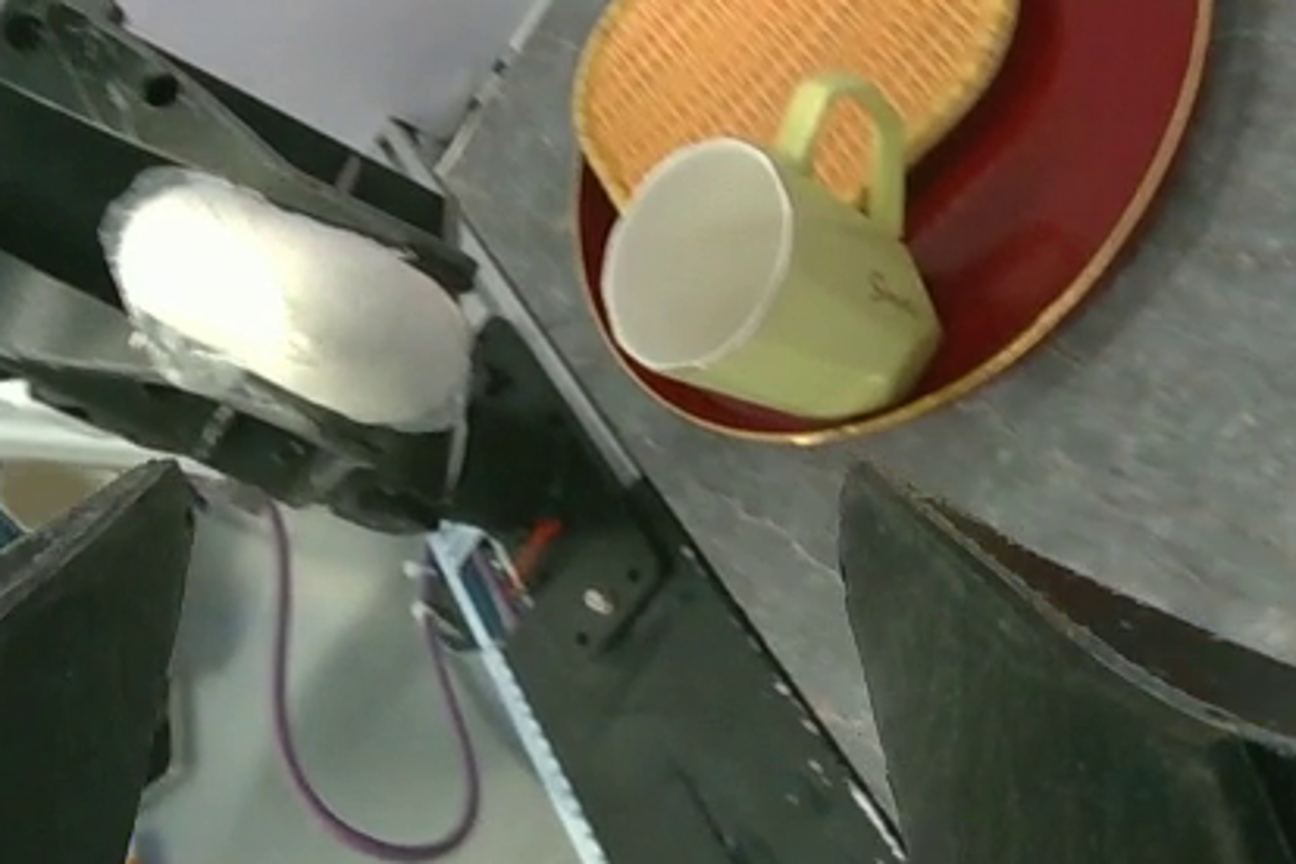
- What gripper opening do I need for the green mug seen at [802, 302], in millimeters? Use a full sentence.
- The width of the green mug seen at [802, 302] is 111 millimeters.
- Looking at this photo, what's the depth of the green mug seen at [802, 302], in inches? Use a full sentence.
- Looking through the camera, the green mug seen at [802, 302] is about 15.5 inches away.
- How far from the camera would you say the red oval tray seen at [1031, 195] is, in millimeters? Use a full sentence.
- In this image, the depth of the red oval tray seen at [1031, 195] is roughly 453 millimeters.
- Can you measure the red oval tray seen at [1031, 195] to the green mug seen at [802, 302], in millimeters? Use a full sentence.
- The estimated distance from the green mug seen at [802, 302] to the red oval tray seen at [1031, 195] is 123 millimeters.
